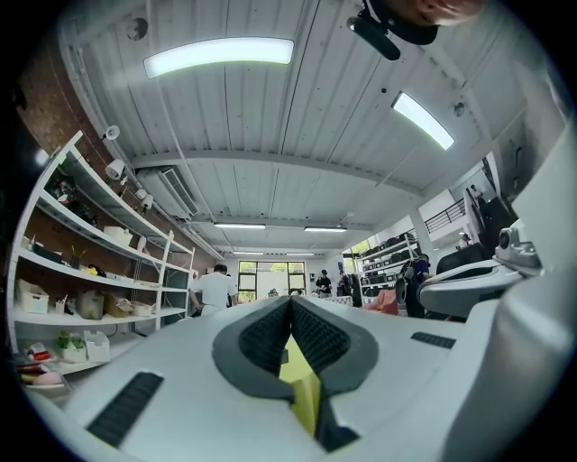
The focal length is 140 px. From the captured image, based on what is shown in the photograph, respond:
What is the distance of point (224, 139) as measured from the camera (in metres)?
1.460

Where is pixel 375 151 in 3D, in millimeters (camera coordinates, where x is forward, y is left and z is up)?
(1641, -1268, 1165)

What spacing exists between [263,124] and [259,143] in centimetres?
27.0

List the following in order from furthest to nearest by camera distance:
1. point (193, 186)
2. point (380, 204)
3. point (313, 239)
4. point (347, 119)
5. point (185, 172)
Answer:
1. point (313, 239)
2. point (380, 204)
3. point (193, 186)
4. point (185, 172)
5. point (347, 119)

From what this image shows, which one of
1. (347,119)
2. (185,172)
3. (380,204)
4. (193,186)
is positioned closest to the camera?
(347,119)

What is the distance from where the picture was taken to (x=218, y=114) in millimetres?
1153

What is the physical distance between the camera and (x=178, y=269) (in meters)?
2.078

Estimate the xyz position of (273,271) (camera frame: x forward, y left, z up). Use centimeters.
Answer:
(543.8, 61.5, -165.3)

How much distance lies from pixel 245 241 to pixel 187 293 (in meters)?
2.696

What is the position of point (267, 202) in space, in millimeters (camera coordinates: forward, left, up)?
(2790, 444, 586)

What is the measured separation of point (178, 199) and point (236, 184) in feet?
3.667

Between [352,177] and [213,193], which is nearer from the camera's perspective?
[352,177]

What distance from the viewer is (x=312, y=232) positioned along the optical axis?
4185mm

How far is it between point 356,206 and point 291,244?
277.5 cm

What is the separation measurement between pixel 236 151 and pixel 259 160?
357 mm

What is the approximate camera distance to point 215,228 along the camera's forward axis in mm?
3745

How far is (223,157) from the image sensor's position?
1520mm

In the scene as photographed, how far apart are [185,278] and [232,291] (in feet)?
5.511

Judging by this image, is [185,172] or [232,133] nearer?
[232,133]

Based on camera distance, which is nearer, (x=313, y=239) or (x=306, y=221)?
(x=306, y=221)

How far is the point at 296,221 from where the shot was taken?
11.430ft

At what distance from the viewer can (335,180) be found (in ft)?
7.317

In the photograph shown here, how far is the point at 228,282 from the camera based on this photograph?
1629 mm
